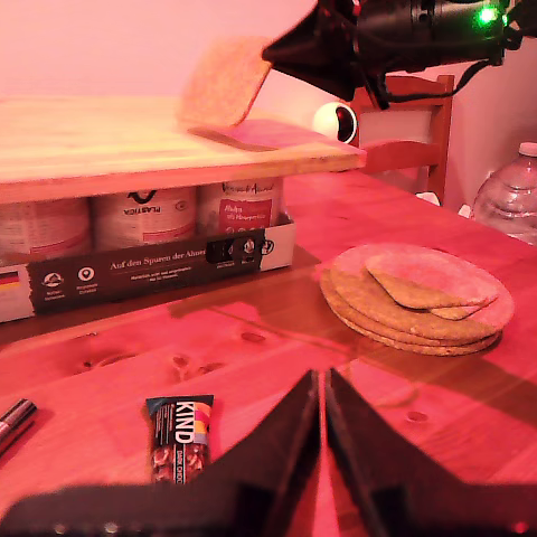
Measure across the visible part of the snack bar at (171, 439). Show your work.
True span ≈ 3.6 cm
Edge pixels: (151, 441), (208, 438)
Span in pixels = √((208 - 151)² + (441 - 438)²) = 57 px
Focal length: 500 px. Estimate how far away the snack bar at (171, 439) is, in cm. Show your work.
Depth = focal length · true span / span in pixels = 500 · 3.6 / 57 = 31.6 cm
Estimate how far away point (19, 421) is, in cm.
32.4
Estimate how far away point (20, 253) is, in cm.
41.9
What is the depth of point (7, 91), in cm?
66.2
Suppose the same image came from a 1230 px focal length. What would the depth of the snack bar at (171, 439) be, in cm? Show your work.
Depth = focal length · true span / span in pixels = 1230 · 3.6 / 57 = 77.7 cm
